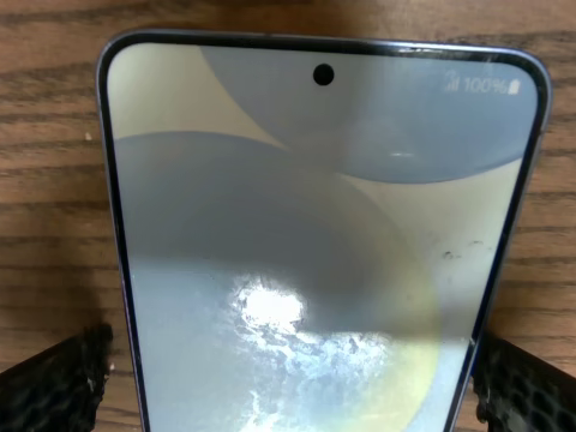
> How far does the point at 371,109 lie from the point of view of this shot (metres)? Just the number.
0.068
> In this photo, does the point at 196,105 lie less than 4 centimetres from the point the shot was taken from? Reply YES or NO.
NO
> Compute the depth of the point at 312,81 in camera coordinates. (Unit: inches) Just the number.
2.6
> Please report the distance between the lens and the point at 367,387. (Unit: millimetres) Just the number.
91
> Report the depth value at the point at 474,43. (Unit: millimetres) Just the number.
69
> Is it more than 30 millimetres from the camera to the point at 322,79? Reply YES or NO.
YES
